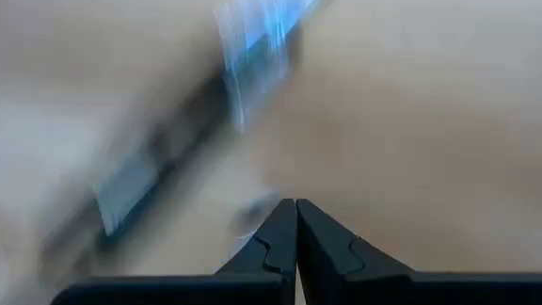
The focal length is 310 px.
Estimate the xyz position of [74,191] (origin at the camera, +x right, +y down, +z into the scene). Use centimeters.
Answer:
(-8.2, 1.6, 12.5)

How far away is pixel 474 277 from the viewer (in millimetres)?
36

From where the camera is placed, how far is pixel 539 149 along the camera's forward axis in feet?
0.360

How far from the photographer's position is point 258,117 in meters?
0.119

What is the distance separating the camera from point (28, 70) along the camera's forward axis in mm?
127

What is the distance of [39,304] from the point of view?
0.415 feet

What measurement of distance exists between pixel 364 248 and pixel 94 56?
12.5 centimetres

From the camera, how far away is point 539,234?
0.110 m

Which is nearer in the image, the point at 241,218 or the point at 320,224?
the point at 320,224

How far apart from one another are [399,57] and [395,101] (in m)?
0.016

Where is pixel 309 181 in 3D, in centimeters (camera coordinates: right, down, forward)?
(1.5, 1.1, 11.7)

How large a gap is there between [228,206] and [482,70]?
10.8 cm

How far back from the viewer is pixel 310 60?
11.7cm

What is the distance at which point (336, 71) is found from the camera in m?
0.116

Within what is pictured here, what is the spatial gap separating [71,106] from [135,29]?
0.136 feet

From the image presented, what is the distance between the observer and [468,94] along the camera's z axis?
0.368 ft

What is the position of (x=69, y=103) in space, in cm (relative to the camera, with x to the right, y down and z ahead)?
(-8.4, -2.0, 12.6)

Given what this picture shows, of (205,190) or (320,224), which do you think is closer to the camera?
(320,224)

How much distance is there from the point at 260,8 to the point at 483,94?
0.089m

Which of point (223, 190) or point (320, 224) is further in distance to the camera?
point (223, 190)
